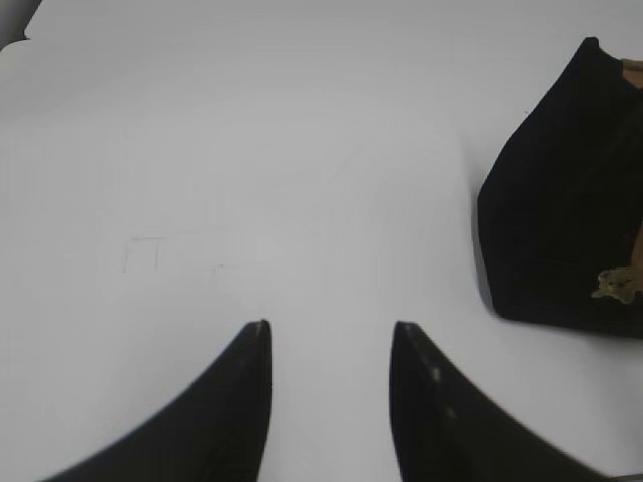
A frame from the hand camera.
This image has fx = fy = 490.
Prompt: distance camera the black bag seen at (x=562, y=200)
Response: 35.4 cm

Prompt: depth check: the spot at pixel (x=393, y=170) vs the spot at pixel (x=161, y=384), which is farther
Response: the spot at pixel (x=393, y=170)

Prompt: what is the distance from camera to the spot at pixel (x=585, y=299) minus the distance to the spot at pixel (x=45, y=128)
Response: -17.6 cm

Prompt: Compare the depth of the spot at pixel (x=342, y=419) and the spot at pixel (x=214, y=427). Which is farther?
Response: the spot at pixel (x=342, y=419)

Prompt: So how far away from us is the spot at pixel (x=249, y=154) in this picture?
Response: 55.1 cm

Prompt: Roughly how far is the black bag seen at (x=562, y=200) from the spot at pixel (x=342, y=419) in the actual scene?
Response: 22.2 cm

